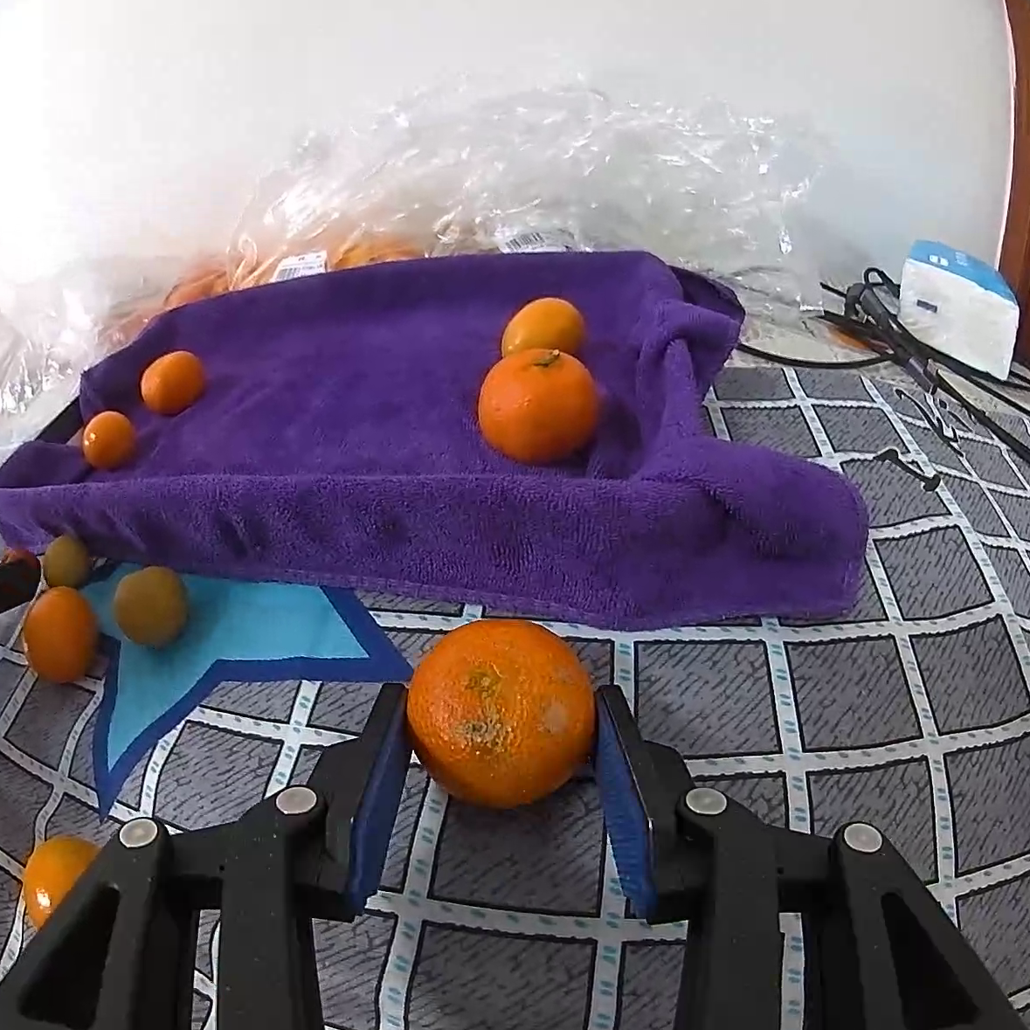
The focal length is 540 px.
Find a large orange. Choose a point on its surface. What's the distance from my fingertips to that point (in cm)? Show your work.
Where the fingertips would meet: at (505, 710), depth ≈ 12.9 cm
Large orange: at (501, 715), depth ≈ 9.7 cm
Forward = object depth - fingertip depth = 9.7 - 12.9 = -3.2 cm
Right of the fingertips ≈ -0.1 cm
Down from the fingertips ≈ -0.8 cm
Distance = √(forward² + right² + down²) = √((-3.2)² + (-0.1)² + (-0.8)²) = 3.3 cm
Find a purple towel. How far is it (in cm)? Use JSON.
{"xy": [332, 454], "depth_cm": 20.5}
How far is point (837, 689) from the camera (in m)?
0.119
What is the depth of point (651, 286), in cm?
23.2
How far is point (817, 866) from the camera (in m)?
0.060
